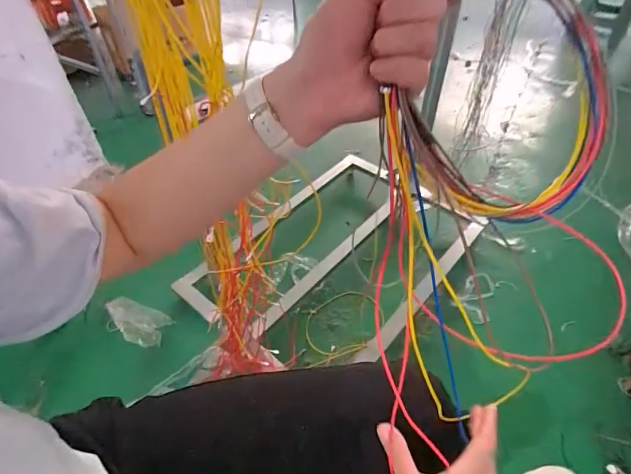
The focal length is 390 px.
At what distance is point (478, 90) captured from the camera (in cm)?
115.0

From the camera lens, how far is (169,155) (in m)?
0.326

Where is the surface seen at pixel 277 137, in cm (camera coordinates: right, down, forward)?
(-2.7, -6.9, 27.2)

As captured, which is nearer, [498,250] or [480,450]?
[480,450]

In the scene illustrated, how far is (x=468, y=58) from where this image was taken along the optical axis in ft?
6.992

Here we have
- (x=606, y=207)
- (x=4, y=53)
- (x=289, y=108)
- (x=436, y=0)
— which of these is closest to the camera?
(x=436, y=0)

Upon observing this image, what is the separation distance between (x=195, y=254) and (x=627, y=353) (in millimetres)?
1294

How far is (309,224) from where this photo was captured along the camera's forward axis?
1.489 m

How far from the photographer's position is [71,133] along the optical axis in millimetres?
1425

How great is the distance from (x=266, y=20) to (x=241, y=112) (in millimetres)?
2578

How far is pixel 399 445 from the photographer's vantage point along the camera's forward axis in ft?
1.175

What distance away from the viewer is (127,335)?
1157 millimetres

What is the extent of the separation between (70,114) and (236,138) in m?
1.400

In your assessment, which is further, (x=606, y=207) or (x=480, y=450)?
(x=606, y=207)

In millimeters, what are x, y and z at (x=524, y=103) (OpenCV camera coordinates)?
(1036, -665, 1933)

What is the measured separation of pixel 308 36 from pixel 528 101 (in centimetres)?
203.4

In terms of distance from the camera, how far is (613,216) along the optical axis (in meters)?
1.372

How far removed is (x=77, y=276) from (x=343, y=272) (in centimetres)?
105.8

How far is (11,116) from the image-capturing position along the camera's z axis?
1.228 m

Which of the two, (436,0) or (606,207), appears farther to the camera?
(606,207)

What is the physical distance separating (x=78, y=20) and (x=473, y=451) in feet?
7.929

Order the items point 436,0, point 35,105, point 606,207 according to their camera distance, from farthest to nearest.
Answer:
1. point 606,207
2. point 35,105
3. point 436,0

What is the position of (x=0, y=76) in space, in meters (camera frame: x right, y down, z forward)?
(-0.924, -0.471, 1.142)
